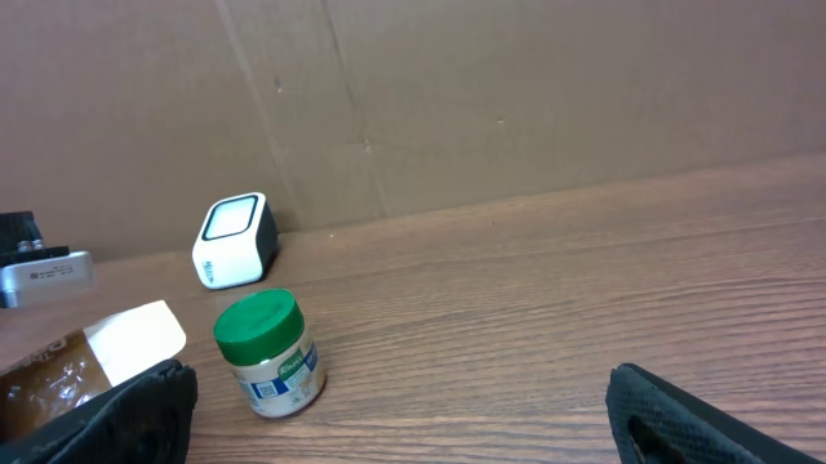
> From the tips of the fingers, how far is it to the green-lidded jar? A rough figure will do.
~24 centimeters.
